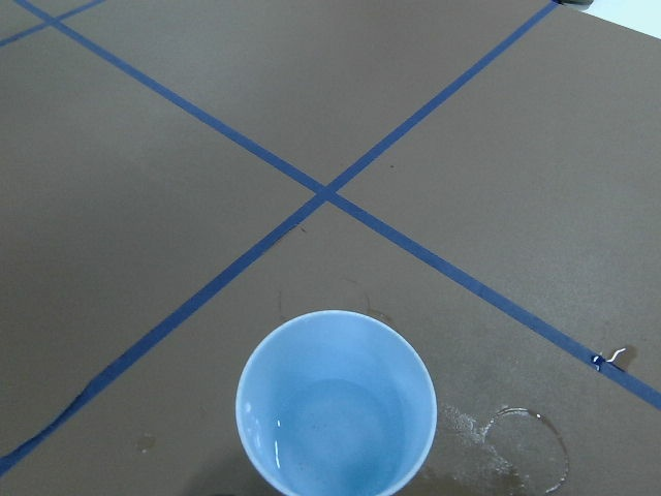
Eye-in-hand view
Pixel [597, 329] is 0.0cm above the table.
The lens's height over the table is 26.6cm.
